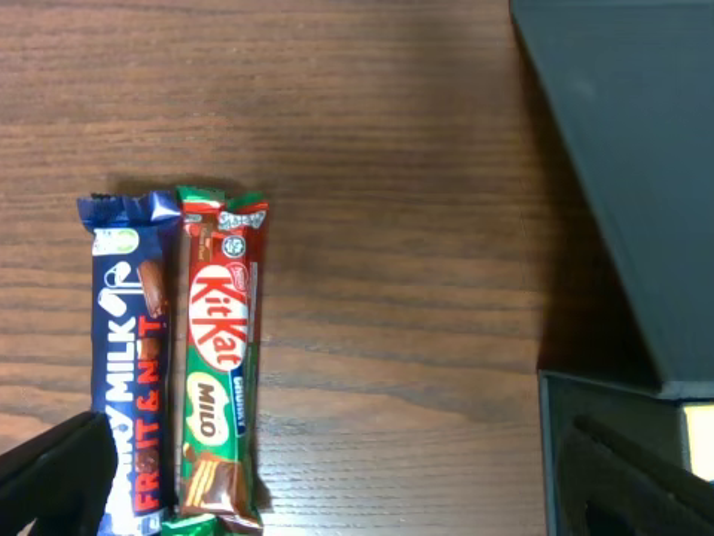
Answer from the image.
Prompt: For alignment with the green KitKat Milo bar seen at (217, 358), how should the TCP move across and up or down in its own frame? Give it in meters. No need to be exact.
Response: 0.04 m to the left, then 0.04 m down

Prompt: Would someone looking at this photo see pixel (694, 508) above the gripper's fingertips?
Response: no

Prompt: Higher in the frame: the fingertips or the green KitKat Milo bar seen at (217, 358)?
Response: the green KitKat Milo bar seen at (217, 358)

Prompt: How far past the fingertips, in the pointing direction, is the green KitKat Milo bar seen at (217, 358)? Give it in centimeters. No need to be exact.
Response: 8 cm

